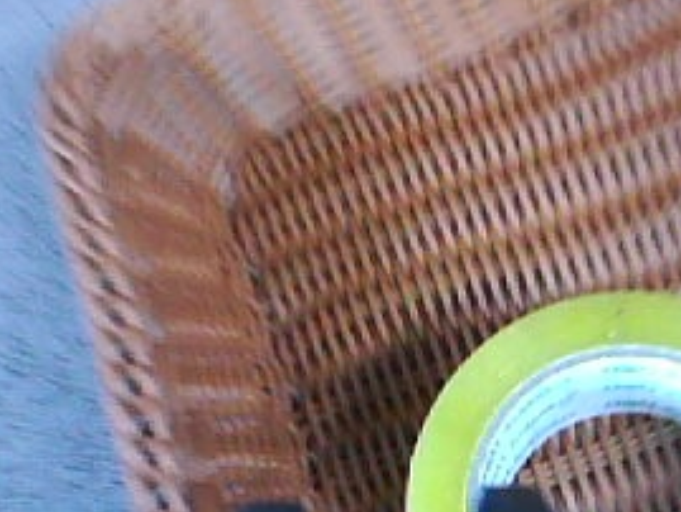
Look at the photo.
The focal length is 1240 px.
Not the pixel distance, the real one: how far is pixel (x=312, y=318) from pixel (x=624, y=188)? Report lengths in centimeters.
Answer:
That's roughly 10.2 cm.
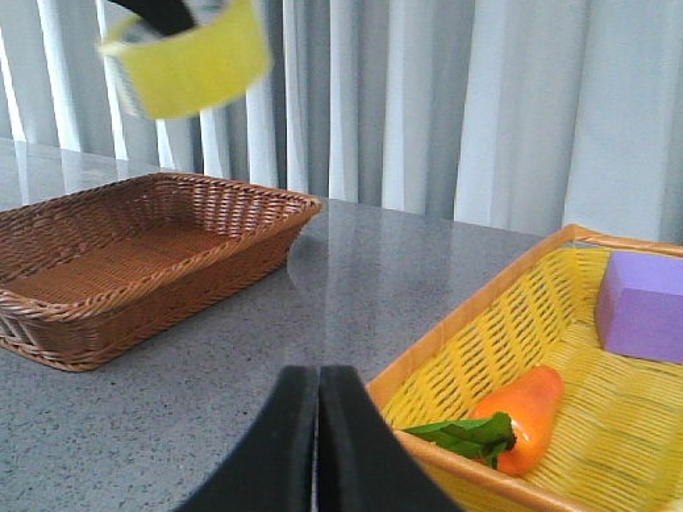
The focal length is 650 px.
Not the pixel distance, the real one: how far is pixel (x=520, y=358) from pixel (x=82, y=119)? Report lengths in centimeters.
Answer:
That's roughly 90.7 cm.
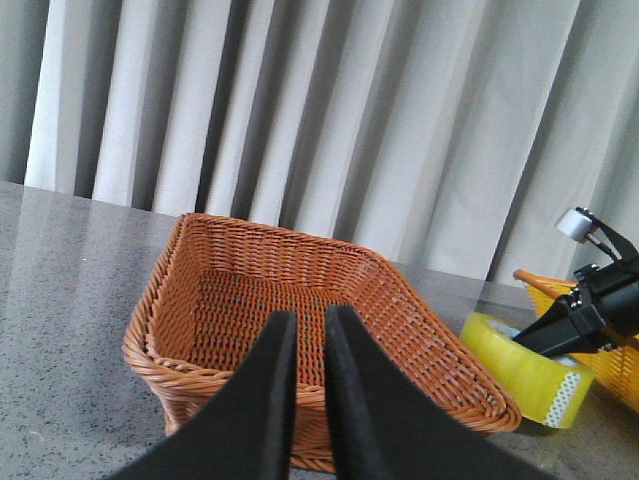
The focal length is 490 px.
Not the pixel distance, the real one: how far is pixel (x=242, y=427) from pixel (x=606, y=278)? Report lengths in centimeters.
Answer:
That's roughly 44.4 cm.
